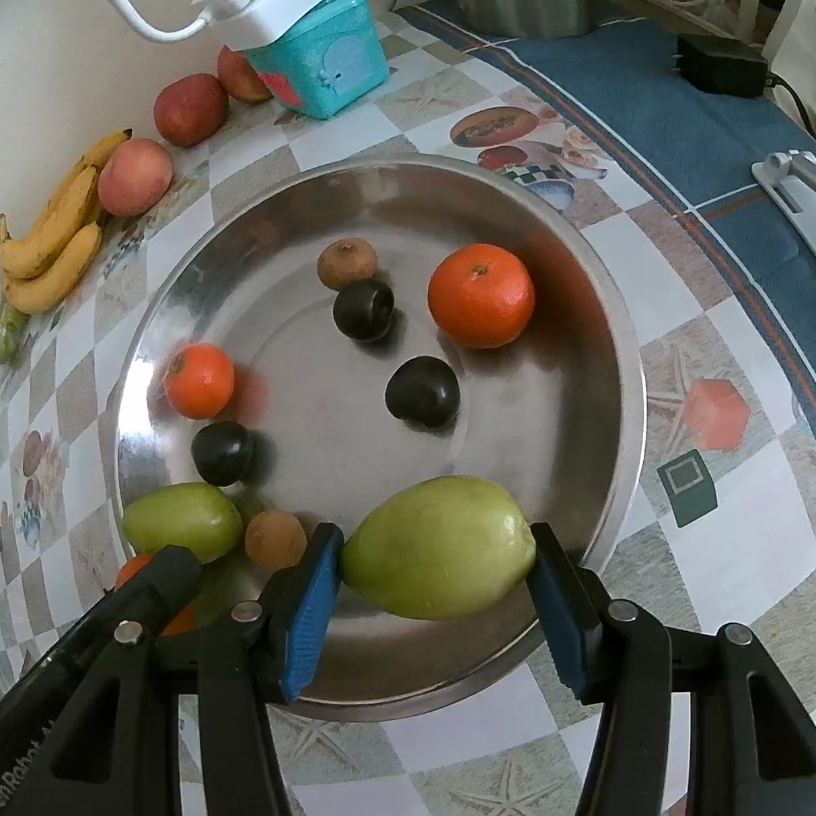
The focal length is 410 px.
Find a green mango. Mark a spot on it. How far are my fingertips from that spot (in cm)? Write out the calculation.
Where the fingertips would meet: at (432, 541), depth ~ 12.9 cm
Green mango: at (448, 545), depth ~ 9.9 cm
Forward = object depth - fingertip depth = 9.9 - 12.9 = -3.0 cm
Right of the fingertips ~ 0.4 cm
Down from the fingertips ~ -0.7 cm
Total distance = sqrt(forward**2 + right**2 + down**2) = sqrt((-3.0)**2 + 0.4**2 + (-0.7)**2) = 3.1 cm
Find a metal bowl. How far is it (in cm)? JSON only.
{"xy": [552, 405], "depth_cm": 14.9}
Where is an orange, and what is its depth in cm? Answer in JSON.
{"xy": [481, 293], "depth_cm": 13.6}
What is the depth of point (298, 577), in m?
0.091
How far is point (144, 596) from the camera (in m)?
0.095
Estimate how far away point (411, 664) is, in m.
0.128
